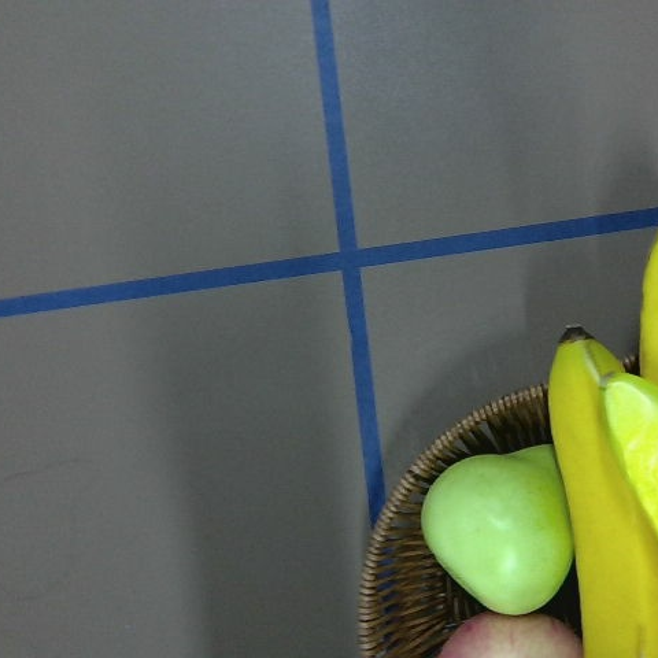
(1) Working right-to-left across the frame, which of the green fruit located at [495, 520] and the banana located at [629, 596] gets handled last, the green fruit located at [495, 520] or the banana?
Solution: the green fruit
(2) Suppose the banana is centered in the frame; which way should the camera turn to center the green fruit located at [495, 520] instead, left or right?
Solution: left
